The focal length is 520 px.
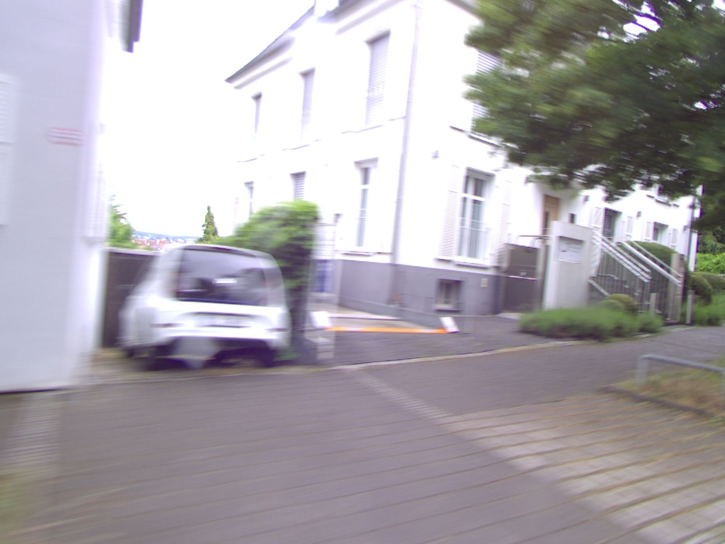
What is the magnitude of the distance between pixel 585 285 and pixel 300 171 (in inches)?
336

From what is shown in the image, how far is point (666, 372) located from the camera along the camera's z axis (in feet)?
21.6

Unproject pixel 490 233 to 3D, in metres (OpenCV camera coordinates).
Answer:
(3.28, -0.95, 13.40)

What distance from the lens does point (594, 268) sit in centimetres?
1487

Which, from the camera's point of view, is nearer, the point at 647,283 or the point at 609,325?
the point at 609,325

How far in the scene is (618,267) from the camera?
14357 mm

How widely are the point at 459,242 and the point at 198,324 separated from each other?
8681 millimetres

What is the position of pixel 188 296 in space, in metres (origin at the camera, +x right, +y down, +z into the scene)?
(-1.96, 0.27, 5.75)

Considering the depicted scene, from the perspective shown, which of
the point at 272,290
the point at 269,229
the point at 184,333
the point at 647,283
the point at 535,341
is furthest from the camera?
the point at 647,283

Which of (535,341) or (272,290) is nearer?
(272,290)

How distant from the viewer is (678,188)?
862 cm

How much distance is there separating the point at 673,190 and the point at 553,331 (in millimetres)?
3356

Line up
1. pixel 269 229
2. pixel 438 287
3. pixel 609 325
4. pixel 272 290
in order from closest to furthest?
pixel 272 290, pixel 269 229, pixel 609 325, pixel 438 287

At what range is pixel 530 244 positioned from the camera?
14.0 m

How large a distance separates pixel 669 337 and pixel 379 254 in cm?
609

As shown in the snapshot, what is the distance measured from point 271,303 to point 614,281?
33.2 ft

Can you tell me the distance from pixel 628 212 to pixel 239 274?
1570 centimetres

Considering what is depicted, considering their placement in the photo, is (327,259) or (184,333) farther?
(327,259)

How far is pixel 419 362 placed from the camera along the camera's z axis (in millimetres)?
6749

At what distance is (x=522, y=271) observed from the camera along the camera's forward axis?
13894 mm

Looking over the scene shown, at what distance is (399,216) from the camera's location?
38.1 feet

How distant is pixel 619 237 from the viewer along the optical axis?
14.6 meters

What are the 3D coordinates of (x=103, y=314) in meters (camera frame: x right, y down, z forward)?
(-5.76, 0.91, 11.30)
